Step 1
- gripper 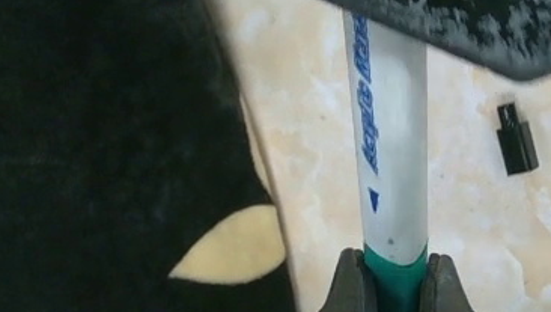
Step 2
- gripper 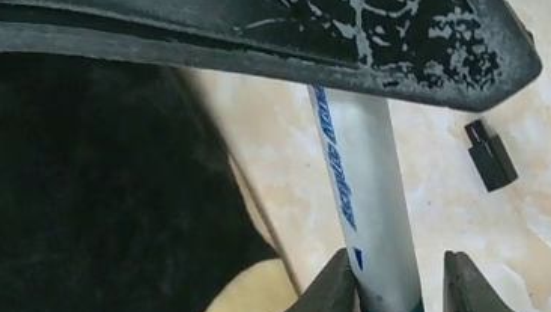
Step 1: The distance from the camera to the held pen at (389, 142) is 0.10 m.
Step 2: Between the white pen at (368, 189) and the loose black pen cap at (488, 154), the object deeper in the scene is the loose black pen cap.
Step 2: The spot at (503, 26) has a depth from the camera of 0.09 m.
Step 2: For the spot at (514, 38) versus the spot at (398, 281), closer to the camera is the spot at (514, 38).
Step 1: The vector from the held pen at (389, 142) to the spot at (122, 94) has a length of 0.28 m.
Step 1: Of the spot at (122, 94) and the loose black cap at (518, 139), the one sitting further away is the spot at (122, 94).
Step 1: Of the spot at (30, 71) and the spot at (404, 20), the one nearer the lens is the spot at (404, 20).
